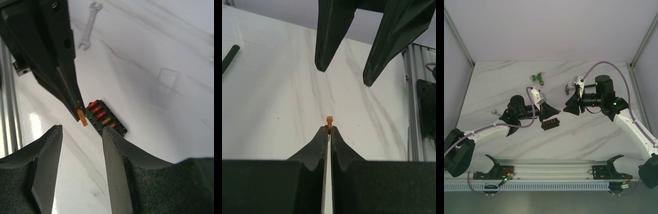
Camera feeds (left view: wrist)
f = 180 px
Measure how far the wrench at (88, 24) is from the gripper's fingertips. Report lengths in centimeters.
44.0
